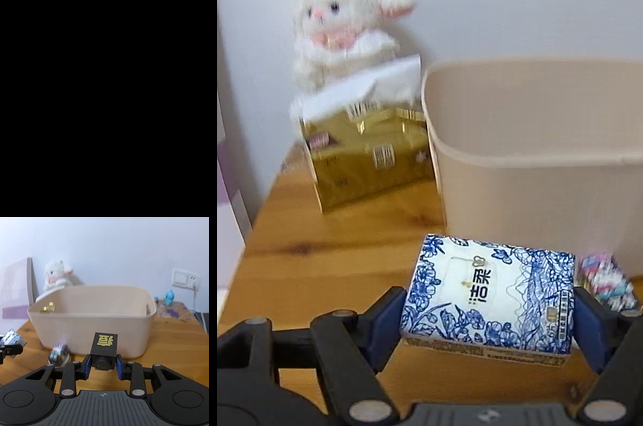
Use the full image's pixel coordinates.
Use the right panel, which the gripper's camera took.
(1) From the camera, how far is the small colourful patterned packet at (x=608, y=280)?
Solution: About 24.1 cm
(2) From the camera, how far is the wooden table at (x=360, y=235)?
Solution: About 34.5 cm
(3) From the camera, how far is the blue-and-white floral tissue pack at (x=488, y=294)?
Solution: About 14.0 cm
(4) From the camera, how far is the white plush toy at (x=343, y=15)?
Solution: About 42.4 cm
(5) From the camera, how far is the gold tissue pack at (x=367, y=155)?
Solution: About 36.6 cm
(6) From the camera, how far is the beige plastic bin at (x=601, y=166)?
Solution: About 21.3 cm
